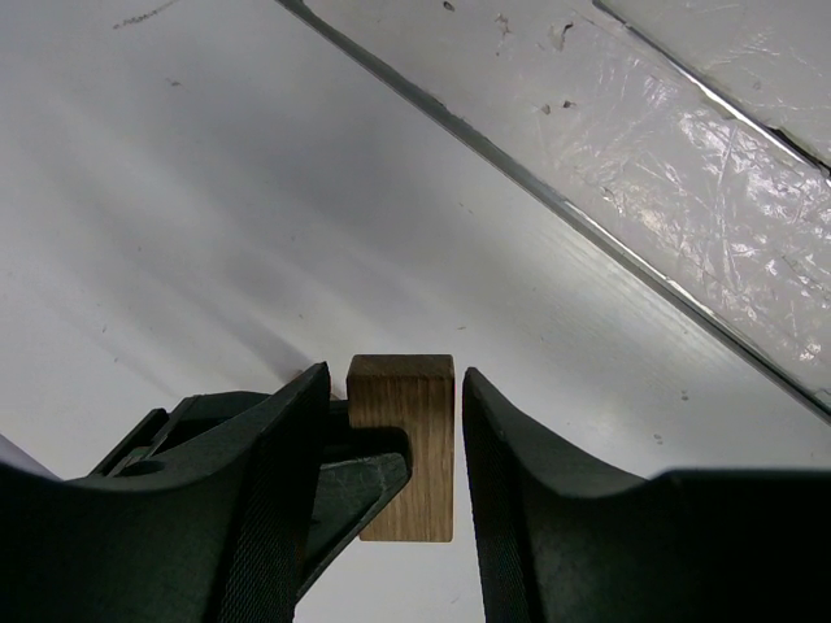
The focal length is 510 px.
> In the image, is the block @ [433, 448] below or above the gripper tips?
The block @ [433, 448] appears below the gripper tips in the image.
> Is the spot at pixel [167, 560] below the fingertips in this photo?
Yes.
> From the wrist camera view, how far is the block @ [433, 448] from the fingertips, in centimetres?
The straight-line distance between the gripper tips and the block @ [433, 448] is 2.4 cm.
